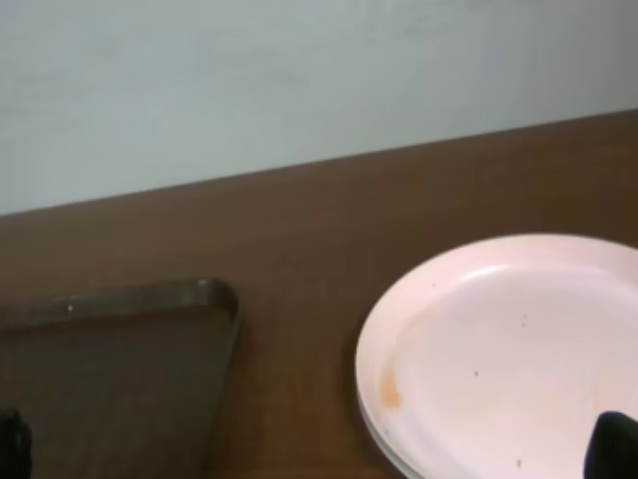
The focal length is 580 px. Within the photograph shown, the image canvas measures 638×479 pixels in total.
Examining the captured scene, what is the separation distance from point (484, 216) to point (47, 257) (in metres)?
0.410

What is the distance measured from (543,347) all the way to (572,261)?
0.213 ft

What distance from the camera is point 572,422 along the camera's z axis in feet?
0.932

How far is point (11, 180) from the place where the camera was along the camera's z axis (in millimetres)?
659

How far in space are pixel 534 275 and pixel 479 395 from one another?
0.096m

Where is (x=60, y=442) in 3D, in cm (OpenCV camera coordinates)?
(-15.5, 12.1, 34.6)

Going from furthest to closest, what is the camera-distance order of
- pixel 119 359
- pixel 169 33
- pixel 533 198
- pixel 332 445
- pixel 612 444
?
1. pixel 169 33
2. pixel 533 198
3. pixel 119 359
4. pixel 332 445
5. pixel 612 444

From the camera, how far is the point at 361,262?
44.7cm

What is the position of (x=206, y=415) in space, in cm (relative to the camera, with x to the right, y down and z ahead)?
(-6.6, 10.3, 34.2)

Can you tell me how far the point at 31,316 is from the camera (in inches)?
18.42

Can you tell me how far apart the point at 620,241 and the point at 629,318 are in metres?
0.092

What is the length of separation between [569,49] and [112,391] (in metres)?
0.499

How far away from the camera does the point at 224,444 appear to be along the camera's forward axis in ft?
1.054

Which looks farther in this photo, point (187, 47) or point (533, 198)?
point (187, 47)

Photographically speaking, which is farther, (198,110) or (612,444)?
(198,110)

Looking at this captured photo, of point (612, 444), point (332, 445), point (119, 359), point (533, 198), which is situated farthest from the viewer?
point (533, 198)

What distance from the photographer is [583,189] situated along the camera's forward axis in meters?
0.472

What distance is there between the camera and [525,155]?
54.1 centimetres

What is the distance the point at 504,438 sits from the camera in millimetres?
285

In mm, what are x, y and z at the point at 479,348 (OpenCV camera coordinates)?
(91, 62, 334)

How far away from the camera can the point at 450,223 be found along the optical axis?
0.469 m

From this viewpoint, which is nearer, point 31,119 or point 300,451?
point 300,451

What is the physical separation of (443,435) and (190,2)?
44.9 cm
